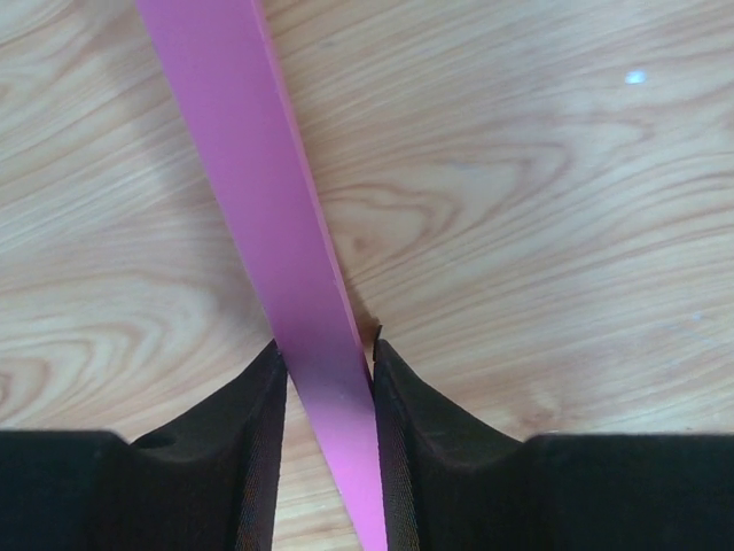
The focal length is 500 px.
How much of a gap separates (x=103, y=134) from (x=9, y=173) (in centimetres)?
2.9

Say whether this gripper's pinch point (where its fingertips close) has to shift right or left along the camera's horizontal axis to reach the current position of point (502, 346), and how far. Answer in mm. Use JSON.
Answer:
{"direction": "right", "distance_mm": 52}

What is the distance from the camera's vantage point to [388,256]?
0.449 feet

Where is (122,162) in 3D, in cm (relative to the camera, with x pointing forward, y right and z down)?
(11.9, -6.1, -2.8)

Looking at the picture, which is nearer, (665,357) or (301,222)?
(301,222)

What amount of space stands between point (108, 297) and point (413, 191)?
3.68 inches

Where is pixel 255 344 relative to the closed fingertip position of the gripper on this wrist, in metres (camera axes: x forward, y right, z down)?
(0.004, -0.024, 0.002)

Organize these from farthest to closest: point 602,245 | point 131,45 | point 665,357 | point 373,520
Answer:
point 373,520
point 665,357
point 602,245
point 131,45

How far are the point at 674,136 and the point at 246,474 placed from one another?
0.397ft

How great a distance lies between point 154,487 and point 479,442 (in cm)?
4.7

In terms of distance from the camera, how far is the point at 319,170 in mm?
122

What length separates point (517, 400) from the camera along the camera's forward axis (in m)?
0.170

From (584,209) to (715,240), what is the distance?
0.127 feet

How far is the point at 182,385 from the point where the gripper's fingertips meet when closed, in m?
0.055

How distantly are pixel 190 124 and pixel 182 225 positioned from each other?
3.5 cm

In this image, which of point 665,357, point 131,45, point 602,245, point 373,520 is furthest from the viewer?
point 373,520

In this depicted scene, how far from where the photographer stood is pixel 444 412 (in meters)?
0.088

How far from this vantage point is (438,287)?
0.143 meters

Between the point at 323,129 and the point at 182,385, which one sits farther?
the point at 182,385

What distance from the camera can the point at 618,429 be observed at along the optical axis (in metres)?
0.180

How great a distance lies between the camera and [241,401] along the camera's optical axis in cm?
9.0

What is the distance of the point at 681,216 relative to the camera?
133mm

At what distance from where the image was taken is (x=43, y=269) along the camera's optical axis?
13.5 centimetres

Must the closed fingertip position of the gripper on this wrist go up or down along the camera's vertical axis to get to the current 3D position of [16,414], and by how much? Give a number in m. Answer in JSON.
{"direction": "down", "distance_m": 0.030}

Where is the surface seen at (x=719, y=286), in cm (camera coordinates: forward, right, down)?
(14.6, 10.0, 0.3)

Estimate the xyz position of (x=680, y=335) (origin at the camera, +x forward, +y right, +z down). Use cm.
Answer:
(15.6, 9.5, 1.8)

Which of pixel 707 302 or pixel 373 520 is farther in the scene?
pixel 373 520
